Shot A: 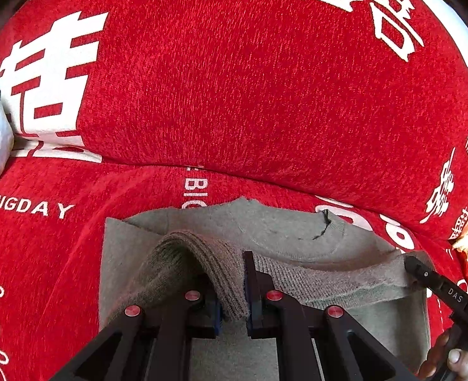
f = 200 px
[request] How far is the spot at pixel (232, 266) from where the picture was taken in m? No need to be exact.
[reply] Looks like 0.10 meters.
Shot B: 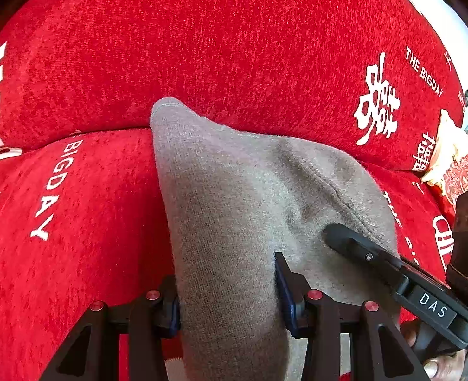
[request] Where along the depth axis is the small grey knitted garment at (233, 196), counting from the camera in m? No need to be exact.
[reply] The depth is 0.11 meters.
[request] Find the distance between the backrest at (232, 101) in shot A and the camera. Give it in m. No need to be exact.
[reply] Looks like 0.20 meters.
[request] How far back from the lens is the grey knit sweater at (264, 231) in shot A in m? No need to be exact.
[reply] The depth is 0.23 meters.
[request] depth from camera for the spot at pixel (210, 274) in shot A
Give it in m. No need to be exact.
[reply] The camera is 0.09 meters from the spot at pixel (210, 274) in shot A.
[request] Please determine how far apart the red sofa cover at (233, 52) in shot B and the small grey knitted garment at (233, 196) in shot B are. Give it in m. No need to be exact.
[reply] Just about 0.20 meters.
